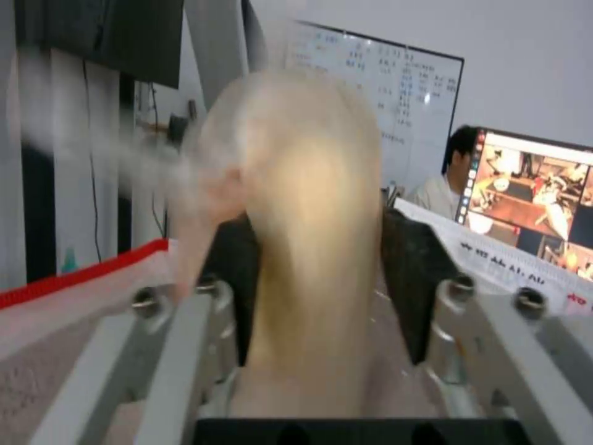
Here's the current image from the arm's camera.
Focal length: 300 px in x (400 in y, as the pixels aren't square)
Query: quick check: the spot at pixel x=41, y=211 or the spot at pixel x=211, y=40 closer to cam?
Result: The spot at pixel x=41, y=211.
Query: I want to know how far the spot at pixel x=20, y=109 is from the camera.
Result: Approximately 0.682 m.
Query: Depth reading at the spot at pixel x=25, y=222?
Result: Approximately 0.720 m.
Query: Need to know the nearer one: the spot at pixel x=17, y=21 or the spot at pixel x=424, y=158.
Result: The spot at pixel x=17, y=21.
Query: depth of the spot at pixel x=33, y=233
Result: Approximately 0.735 m.
